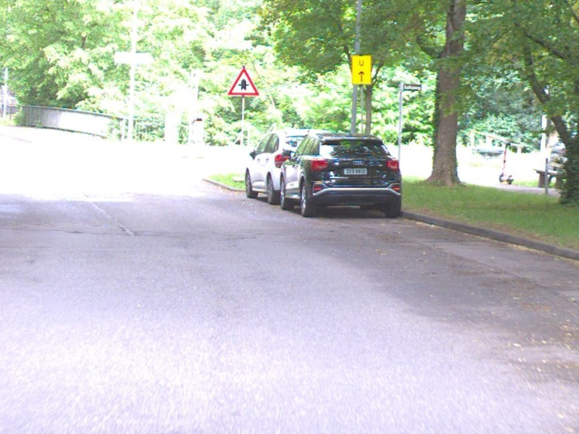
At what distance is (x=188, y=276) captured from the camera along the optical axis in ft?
72.8

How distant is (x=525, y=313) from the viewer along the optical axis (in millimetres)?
17917

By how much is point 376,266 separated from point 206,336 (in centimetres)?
825

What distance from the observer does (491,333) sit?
53.1 feet

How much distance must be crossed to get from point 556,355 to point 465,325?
228 centimetres

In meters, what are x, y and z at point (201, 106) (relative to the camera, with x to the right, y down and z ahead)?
(-3.29, -4.11, 77.51)

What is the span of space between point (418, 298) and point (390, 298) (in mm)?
266

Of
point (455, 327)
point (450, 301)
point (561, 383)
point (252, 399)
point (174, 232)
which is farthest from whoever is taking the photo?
point (174, 232)

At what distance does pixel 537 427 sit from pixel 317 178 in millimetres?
25956

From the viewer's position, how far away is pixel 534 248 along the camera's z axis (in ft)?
89.8

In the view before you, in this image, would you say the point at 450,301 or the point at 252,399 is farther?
the point at 450,301

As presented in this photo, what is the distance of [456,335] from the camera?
16033 mm

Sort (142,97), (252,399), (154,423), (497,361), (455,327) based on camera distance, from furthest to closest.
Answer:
1. (142,97)
2. (455,327)
3. (497,361)
4. (252,399)
5. (154,423)

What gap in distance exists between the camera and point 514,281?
70.2 feet

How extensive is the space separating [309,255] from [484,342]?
10.2 meters

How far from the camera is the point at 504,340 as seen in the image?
15711 millimetres

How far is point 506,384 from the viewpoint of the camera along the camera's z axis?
1287 centimetres

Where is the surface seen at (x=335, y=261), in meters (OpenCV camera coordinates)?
(0.54, 0.53, 24.51)

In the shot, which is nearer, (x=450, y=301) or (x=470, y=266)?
(x=450, y=301)

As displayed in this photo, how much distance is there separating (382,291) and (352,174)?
16362 millimetres

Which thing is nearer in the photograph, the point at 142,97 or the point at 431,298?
the point at 431,298

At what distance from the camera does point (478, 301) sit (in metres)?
19.0

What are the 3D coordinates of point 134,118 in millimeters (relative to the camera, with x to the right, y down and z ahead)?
(-5852, -3715, 78604)
